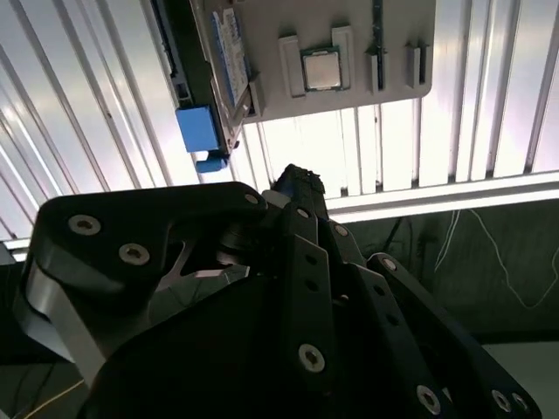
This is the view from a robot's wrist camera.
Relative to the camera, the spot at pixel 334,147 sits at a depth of 374mm.
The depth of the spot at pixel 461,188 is 391mm.
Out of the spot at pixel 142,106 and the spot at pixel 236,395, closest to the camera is the spot at pixel 236,395.
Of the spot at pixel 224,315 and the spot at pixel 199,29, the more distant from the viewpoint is the spot at pixel 199,29.
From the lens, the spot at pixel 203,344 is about 65mm away.
